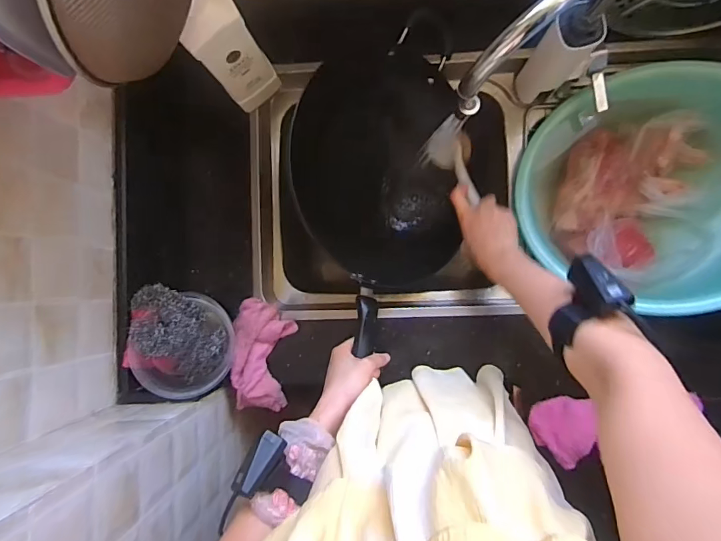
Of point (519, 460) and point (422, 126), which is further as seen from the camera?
point (422, 126)

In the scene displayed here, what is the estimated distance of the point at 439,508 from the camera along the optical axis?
30.1 centimetres

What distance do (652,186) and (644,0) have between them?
0.270 meters

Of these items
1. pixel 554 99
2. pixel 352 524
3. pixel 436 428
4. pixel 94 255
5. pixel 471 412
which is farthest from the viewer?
pixel 554 99

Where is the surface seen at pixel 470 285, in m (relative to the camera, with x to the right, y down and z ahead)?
(0.211, 0.029, 0.852)

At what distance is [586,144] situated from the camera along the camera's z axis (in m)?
0.732

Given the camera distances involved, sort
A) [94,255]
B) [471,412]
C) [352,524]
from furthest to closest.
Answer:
[94,255] > [471,412] > [352,524]

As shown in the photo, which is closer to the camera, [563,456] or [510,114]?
[563,456]

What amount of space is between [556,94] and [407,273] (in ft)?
1.287

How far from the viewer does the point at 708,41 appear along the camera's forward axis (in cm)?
68.3

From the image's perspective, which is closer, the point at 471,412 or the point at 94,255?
the point at 471,412

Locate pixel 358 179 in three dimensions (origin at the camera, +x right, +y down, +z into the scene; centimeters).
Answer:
(-0.3, -16.0, 78.3)

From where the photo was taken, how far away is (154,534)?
50.4 cm

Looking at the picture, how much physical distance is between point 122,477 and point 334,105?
58.9 centimetres

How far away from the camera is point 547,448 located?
670 millimetres

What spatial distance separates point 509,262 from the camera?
57.8 cm

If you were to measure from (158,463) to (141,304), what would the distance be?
0.202m

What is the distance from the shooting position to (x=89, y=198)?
1.941 ft

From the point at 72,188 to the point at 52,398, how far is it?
25.6 centimetres

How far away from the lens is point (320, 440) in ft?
1.693

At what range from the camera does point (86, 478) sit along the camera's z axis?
0.395m

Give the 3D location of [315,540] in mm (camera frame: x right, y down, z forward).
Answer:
(-33, 197, 324)

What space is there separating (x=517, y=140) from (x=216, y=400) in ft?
2.133
